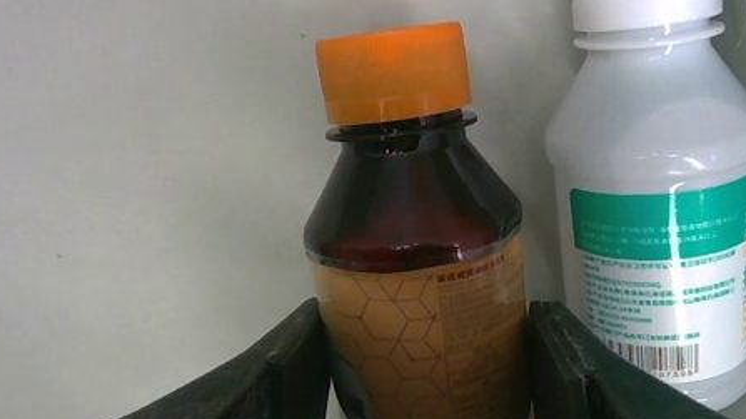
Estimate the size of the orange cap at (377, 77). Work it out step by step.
True span ≈ 2.6 cm
Opposite edges: (320, 85), (466, 65)
Apparent span = √((466 - 320)² + (85 - 65)²) = 147 px
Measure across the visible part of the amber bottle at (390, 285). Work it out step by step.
True span ≈ 3.9 cm
Opposite edges: (319, 295), (520, 267)
Apparent span = √((520 - 319)² + (295 - 267)²) = 203 px
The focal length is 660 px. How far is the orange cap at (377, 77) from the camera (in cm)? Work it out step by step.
Depth = focal length · true span / apparent span = 660 · 2.6 / 147 = 11.7 cm
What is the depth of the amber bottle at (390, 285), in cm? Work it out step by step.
Depth = focal length · true span / apparent span = 660 · 3.9 / 203 = 12.7 cm
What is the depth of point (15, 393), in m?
0.166
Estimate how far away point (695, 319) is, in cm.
13.6
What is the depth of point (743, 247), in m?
0.132
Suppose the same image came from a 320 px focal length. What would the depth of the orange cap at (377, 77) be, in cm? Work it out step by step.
Depth = focal length · true span / apparent span = 320 · 2.6 / 147 = 5.7 cm
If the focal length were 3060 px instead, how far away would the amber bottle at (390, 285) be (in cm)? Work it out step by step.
Depth = focal length · true span / apparent span = 3060 · 3.9 / 203 = 58.8 cm
